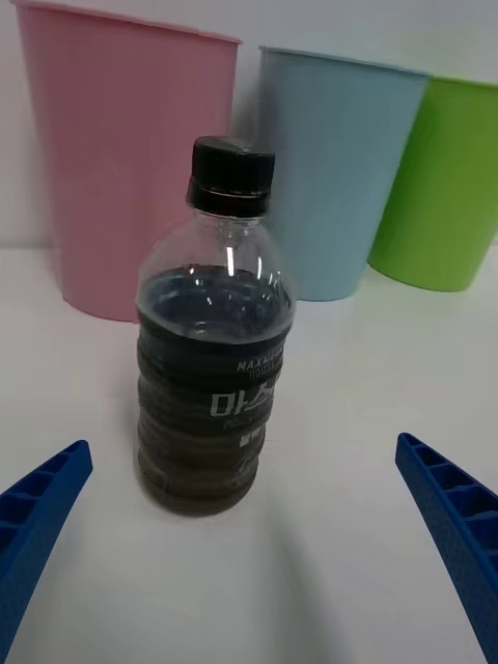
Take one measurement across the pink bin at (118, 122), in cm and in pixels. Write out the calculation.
Real span ≈ 22.1 cm
Edge pixels: (88, 312), (128, 19)
Span in the image = √((128 - 88)² + (312 - 19)²) = 296 px
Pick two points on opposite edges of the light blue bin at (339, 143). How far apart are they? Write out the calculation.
Real span ≈ 21.7 cm
Edge pixels: (308, 299), (345, 60)
Span in the image = √((345 - 308)² + (299 - 60)²) = 242 px
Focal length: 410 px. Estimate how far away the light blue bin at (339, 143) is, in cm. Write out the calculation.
Depth = focal length · real span / span in the image = 410 · 21.7 / 242 = 36.8 cm
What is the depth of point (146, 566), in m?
0.193
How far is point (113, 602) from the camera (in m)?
0.178
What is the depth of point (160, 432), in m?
0.186
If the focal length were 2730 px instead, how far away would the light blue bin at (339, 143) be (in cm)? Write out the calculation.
Depth = focal length · real span / span in the image = 2730 · 21.7 / 242 = 244.8 cm
